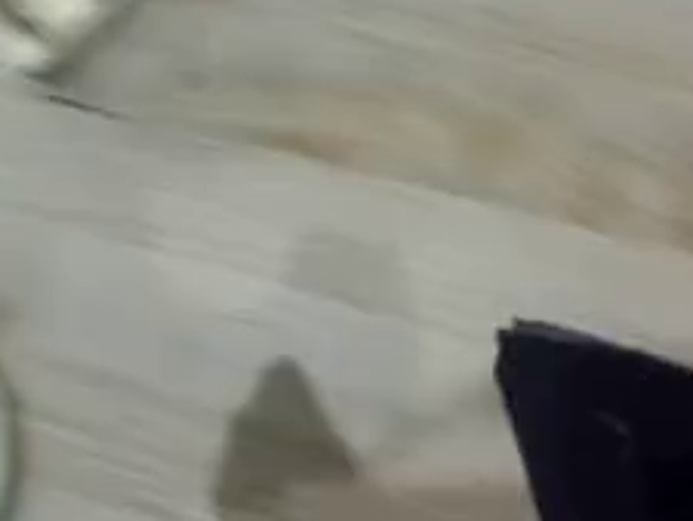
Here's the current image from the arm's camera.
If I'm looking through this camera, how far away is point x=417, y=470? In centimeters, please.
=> Around 38.1 cm.
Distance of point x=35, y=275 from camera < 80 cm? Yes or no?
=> Yes.
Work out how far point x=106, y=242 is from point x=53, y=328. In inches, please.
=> Around 1.4 in.
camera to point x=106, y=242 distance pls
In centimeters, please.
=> Around 40.2 cm.
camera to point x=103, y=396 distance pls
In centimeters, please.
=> Around 39.4 cm.
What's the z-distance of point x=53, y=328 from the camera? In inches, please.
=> Around 15.7 in.
